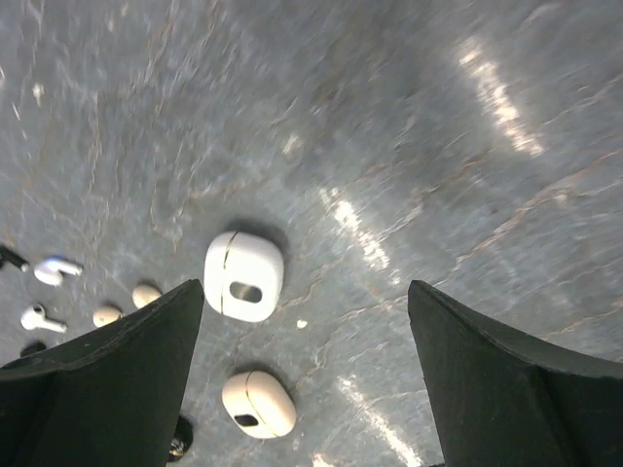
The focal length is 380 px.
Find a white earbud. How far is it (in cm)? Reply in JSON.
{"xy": [51, 269], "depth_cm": 26.2}
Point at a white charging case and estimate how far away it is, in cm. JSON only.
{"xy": [243, 274], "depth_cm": 20.5}
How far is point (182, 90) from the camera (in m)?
0.192
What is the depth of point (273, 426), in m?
0.259
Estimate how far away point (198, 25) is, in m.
0.176
